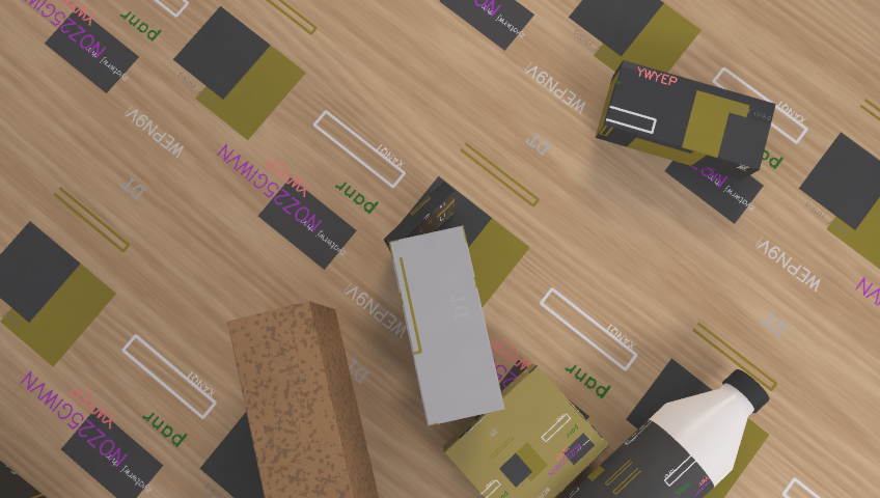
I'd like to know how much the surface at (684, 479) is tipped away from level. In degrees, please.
9

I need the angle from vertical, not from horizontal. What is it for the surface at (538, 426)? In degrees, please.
90

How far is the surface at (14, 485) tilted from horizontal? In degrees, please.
90

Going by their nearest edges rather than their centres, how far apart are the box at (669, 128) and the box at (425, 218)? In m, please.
0.13

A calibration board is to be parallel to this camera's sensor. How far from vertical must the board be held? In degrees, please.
82

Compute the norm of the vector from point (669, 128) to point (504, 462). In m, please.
0.27

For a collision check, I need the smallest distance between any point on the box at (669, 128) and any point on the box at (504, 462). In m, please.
0.19

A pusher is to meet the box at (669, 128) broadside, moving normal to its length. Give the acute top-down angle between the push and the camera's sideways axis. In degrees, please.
73

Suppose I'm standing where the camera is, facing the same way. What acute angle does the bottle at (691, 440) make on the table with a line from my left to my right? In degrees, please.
41

